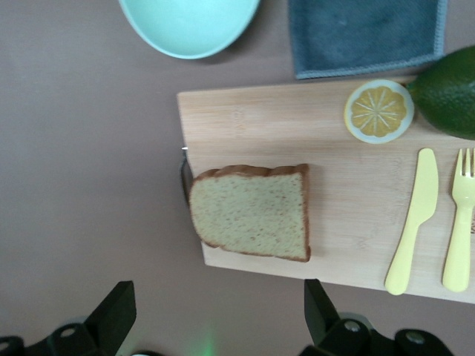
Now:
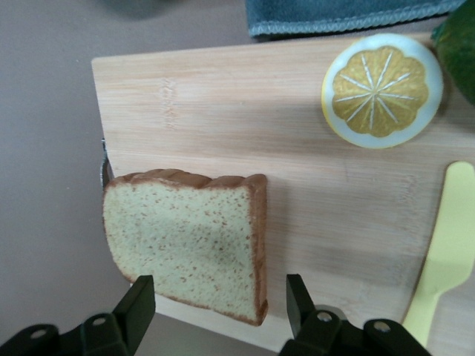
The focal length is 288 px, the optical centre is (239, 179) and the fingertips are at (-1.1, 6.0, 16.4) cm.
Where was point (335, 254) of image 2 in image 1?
[354, 209]
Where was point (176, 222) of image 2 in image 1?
[248, 200]
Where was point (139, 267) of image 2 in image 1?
[218, 234]
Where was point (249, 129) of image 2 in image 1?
[297, 136]
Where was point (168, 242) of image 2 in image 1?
[242, 214]
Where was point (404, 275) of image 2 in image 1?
[397, 217]
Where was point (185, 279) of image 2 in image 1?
[254, 238]
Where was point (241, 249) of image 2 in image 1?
[295, 212]
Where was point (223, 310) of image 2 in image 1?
[282, 255]
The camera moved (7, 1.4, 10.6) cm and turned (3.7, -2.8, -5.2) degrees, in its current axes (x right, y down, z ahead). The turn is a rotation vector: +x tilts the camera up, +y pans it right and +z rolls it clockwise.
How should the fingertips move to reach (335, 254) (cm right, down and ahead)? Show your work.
Match in image 1: (354, 209)
Lens distortion: small
With the camera's turn undone = (354, 209) rotated by (-3.7, 2.8, 5.2) degrees = (368, 240)
Disparity in x = 368 - 335 = 33 px
Pixels from centre = 368 - 239 = 129 px
Depth = (focal length * move right - pixels from centre * move ahead) / disparity = (288 * 7 - 129 * 10.6) / 33 = (2016 - 1367.4) / 33 = 648.6 / 33 = 19.7 cm
Right of the camera = (x - centre x) * depth / focal length = (335 - 239) * 19.7 / 288 = 6.6 cm
Down from the camera = (y - centre y) * depth / focal length = (254 - 179) * 19.7 / 288 = 5.1 cm
Offset = (right, down, depth) - fingertips = (6.6, 5.1, 19.7) - (-1.1, 6.0, 16.4) = (7.7, -0.9, 3.3) cm
If I closed now, would that point be between the fingertips? no
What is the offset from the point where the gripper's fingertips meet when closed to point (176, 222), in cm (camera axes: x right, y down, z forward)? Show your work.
Match in image 1: (248, 200)
Lens distortion: small
With the camera's turn undone = (248, 200) rotated by (-3.7, 2.8, 5.2) degrees = (259, 220)
Disparity in x = 259 - 176 = 83 px
Pixels from centre = 259 - 239 = 20 px
Depth = (focal length * move right - pixels from centre * move ahead) / disparity = (288 * 7 - 20 * 10.6) / 83 = (2016 - 212) / 83 = 1804 / 83 = 21.7 cm
Right of the camera = (x - centre x) * depth / focal length = (176 - 239) * 21.7 / 288 = -4.7 cm
Down from the camera = (y - centre y) * depth / focal length = (222 - 179) * 21.7 / 288 = 3.2 cm
Offset = (right, down, depth) - fingertips = (-4.7, 3.2, 21.7) - (-1.1, 6.0, 16.4) = (-3.6, -2.8, 5.3) cm
If I closed now, would that point be between the fingertips? no
